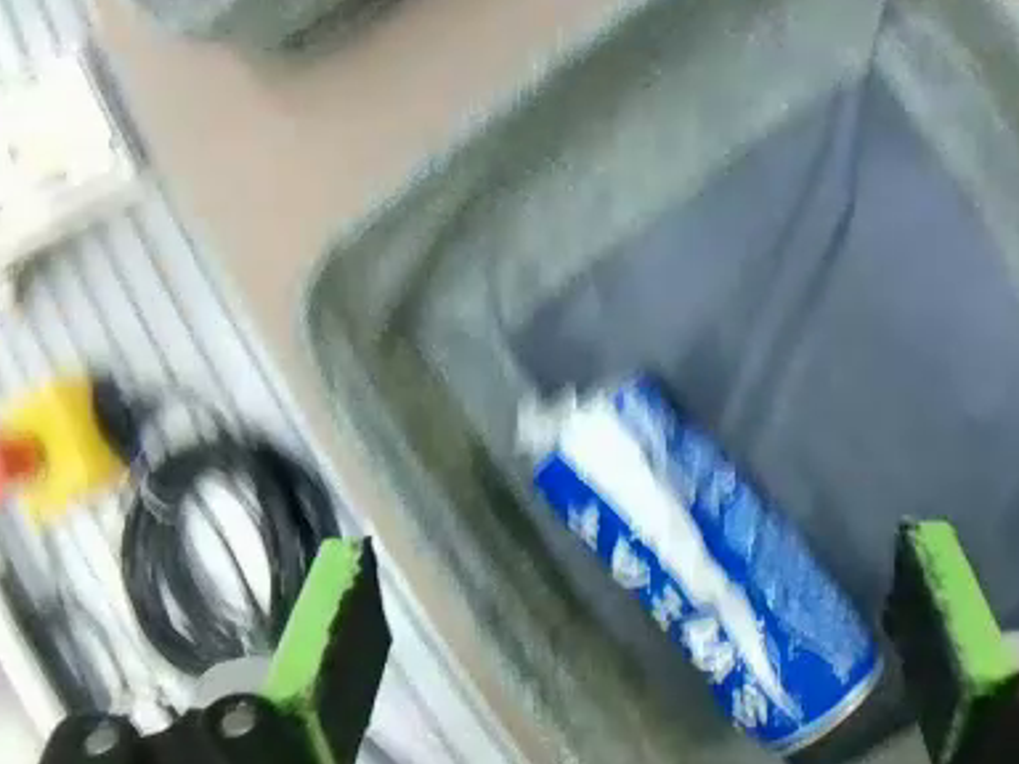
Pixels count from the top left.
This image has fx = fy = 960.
Width-wise, the blue can comes in at 1.9 in.
As far as I can tell, the blue can is 11.2 in from the camera.
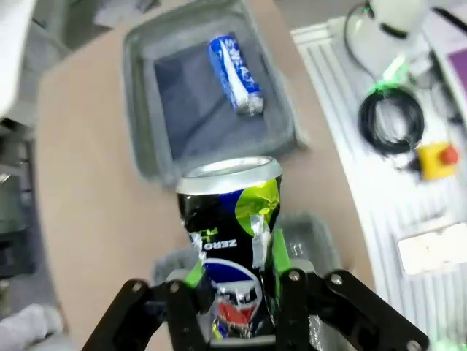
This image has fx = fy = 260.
As far as I can tell, the crushed dark can at (x=229, y=197) is 4.3 in from the camera.
